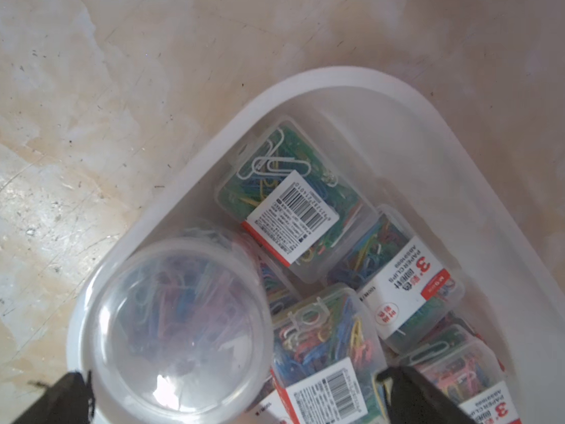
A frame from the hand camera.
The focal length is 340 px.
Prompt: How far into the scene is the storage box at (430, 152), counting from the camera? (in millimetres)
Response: 134 millimetres, roughly.

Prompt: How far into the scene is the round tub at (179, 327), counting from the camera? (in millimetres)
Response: 112 millimetres, roughly.

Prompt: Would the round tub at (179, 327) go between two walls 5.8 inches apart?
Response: Yes

